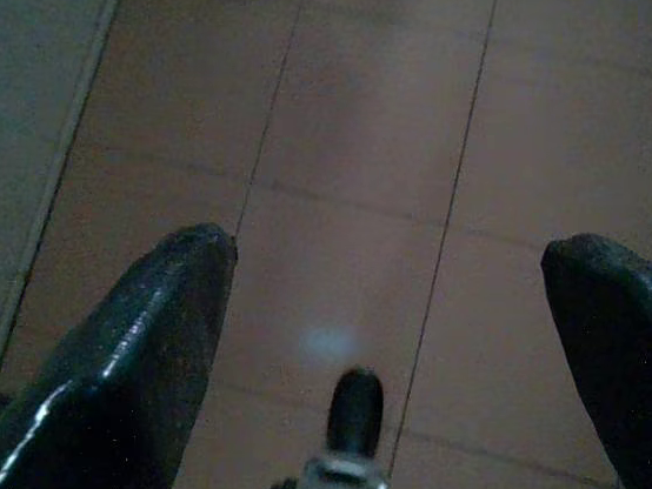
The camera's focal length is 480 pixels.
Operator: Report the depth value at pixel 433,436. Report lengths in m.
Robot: 0.673 m
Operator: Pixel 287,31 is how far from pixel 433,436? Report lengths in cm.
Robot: 65.7 cm
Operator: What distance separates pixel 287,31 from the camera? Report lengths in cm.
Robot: 76.2 cm
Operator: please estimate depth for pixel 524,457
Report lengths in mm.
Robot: 660 mm
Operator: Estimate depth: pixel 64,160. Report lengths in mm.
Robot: 755 mm
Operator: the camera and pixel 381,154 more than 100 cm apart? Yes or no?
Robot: No
